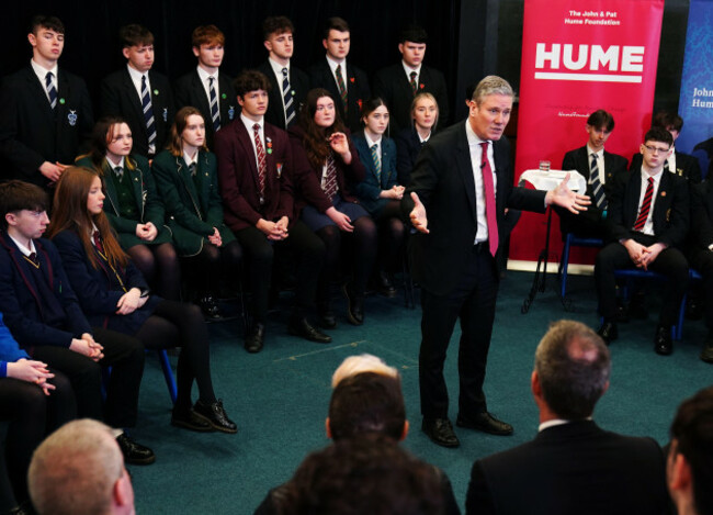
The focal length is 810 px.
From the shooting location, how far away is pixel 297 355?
498 cm

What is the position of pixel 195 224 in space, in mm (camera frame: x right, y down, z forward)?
(-1013, -207, 5086)

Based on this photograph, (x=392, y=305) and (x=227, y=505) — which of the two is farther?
(x=392, y=305)

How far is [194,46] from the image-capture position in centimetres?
567

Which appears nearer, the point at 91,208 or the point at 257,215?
the point at 91,208

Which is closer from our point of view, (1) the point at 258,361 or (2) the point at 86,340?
(2) the point at 86,340

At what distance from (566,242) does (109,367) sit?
370 cm

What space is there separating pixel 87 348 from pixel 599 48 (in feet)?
16.1

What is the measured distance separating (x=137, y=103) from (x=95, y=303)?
1992 millimetres

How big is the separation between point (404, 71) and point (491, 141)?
9.93 feet

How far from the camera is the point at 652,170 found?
18.5ft

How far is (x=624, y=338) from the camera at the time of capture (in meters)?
5.46

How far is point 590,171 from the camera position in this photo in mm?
6324

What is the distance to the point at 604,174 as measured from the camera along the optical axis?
6.31 metres

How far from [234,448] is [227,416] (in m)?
0.26

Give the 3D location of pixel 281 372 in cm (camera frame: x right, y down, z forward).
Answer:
(-44, 67, 471)

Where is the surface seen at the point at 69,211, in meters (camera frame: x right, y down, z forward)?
(-1.39, -0.22, 3.90)

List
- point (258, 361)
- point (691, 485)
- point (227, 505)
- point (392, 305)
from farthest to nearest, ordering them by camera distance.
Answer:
point (392, 305)
point (258, 361)
point (227, 505)
point (691, 485)

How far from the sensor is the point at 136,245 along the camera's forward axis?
479 cm

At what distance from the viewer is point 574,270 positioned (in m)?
6.99

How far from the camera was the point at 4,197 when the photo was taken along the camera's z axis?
3.51m

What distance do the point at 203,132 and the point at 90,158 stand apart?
726 millimetres

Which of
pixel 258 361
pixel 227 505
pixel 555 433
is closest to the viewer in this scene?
pixel 555 433
